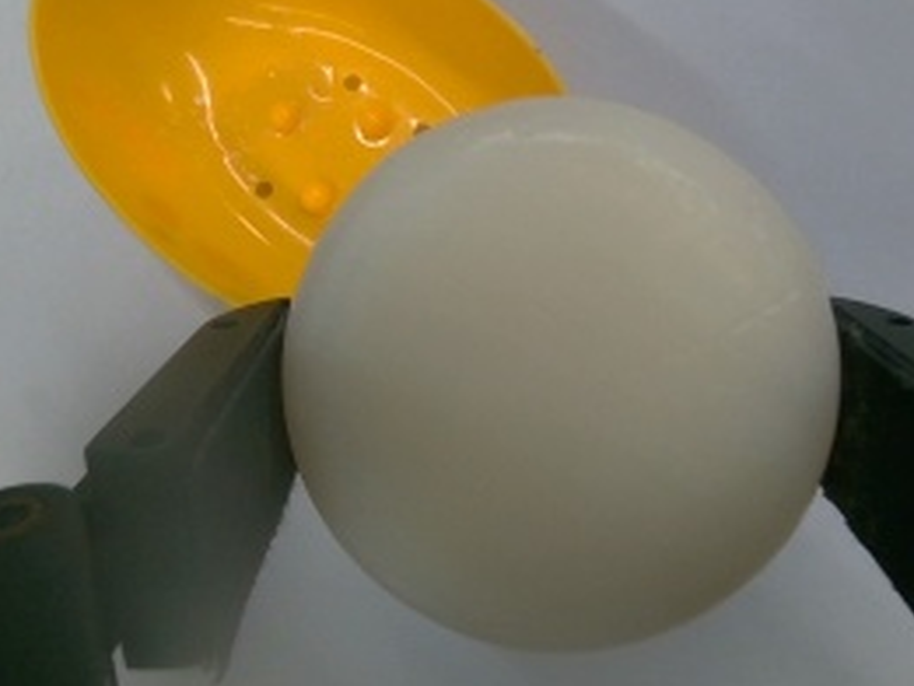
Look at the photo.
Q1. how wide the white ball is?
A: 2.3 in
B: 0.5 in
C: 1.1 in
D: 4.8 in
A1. A

